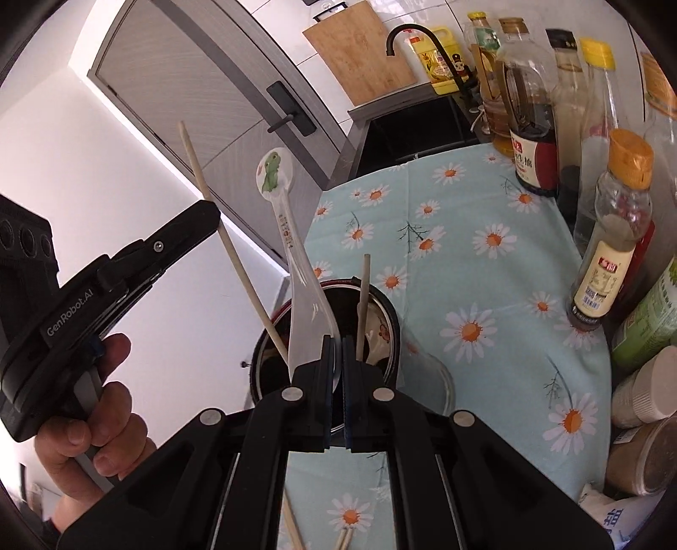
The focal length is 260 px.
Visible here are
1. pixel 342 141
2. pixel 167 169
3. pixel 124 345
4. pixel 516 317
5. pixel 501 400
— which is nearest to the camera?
pixel 124 345

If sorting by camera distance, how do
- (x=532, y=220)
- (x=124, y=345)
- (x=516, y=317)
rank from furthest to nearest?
(x=532, y=220) → (x=516, y=317) → (x=124, y=345)

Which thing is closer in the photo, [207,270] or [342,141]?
[342,141]

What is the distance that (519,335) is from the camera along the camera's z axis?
8.54 inches

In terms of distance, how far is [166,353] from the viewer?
112.5 centimetres

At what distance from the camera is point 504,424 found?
17.8 centimetres

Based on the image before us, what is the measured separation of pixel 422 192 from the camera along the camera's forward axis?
0.421 metres

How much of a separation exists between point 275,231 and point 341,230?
46.08 inches

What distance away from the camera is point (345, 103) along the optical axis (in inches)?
32.37

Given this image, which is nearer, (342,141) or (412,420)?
(412,420)

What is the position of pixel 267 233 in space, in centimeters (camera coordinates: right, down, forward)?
(-43.6, -30.1, 159.9)

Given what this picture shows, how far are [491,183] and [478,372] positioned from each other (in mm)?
298

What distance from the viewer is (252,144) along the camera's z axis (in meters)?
1.060

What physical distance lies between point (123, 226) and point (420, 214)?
53.94 inches

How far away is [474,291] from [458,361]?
0.086 meters

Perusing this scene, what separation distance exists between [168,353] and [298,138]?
4.097ft

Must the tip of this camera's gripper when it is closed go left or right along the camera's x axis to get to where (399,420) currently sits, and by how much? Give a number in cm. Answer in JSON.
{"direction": "right", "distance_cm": 1.7}

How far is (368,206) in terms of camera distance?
1.578ft

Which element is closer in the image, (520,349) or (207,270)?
(520,349)

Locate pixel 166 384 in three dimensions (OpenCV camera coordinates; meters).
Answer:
(-0.899, 0.551, 1.085)

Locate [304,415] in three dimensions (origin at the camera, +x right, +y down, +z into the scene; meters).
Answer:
(-0.010, 0.042, 0.074)

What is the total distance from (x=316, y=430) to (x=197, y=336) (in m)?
1.488

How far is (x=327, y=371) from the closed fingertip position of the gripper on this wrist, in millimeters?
36

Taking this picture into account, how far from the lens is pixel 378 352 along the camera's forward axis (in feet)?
0.541

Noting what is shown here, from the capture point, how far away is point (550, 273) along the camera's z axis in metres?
0.225

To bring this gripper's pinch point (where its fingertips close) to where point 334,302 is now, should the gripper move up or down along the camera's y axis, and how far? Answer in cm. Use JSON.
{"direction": "up", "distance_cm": 2.2}

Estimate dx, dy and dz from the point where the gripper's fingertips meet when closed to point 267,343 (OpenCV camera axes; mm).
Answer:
(-50, 8, 48)
